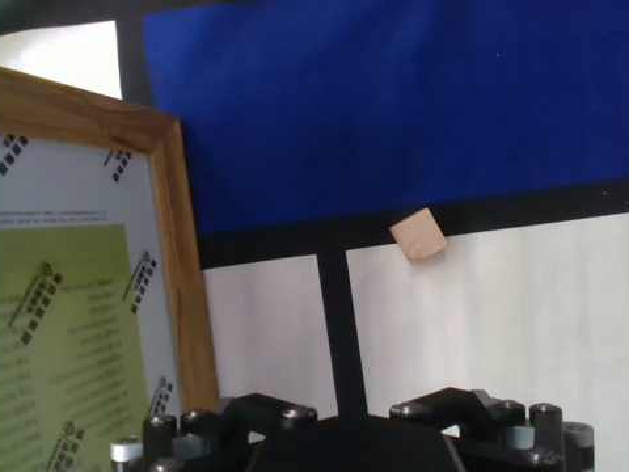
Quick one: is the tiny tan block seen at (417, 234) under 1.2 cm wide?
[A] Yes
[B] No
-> [B]
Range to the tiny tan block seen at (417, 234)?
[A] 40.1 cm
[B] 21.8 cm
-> [A]
